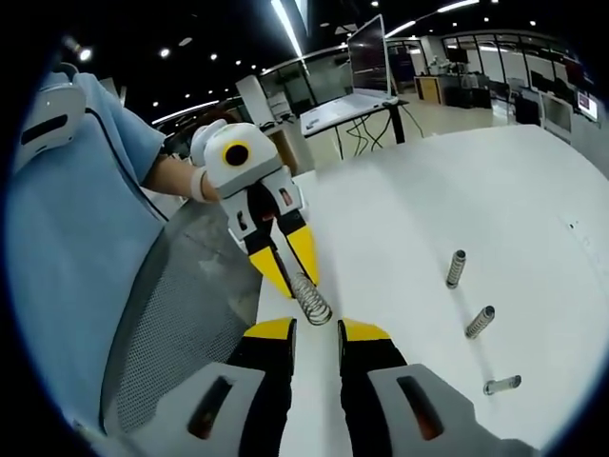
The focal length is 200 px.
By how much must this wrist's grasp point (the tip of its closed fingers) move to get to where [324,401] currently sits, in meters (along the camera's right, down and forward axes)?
(0.009, 0.116, 0.032)

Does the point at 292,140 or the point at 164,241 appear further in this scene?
the point at 292,140

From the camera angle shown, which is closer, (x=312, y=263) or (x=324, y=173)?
(x=312, y=263)

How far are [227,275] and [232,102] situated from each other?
600.3 centimetres

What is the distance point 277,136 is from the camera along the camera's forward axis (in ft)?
6.752

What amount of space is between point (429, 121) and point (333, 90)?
10.684 ft

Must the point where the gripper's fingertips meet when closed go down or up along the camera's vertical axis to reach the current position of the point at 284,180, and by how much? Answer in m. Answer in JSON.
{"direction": "up", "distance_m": 0.111}

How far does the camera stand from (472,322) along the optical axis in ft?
0.462

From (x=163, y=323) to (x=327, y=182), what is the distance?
0.454 metres

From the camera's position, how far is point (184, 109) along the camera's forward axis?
12.972 feet

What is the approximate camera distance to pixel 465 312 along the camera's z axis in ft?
0.546

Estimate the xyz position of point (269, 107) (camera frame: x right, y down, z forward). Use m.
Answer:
(-1.215, -3.525, 4.804)

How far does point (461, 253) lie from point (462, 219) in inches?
5.34

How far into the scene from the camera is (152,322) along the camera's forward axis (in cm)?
17.7

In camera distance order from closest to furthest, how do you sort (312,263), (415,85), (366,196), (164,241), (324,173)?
1. (312,263)
2. (164,241)
3. (366,196)
4. (324,173)
5. (415,85)

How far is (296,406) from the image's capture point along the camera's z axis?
0.160m

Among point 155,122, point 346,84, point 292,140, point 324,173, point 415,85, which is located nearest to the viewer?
point 324,173

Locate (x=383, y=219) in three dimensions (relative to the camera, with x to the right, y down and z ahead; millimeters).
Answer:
(120, -22, 327)

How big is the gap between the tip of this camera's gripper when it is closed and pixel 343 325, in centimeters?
3.1

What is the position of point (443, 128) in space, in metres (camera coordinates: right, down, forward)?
(1.955, -1.559, 2.250)

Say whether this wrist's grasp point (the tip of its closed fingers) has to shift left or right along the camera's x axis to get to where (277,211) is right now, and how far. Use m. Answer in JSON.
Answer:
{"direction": "left", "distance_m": 0.037}

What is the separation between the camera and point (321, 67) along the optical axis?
421.4 cm

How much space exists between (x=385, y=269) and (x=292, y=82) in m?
6.091

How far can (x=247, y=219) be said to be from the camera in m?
0.180

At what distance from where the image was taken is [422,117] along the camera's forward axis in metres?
2.836

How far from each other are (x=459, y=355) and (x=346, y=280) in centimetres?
17.8
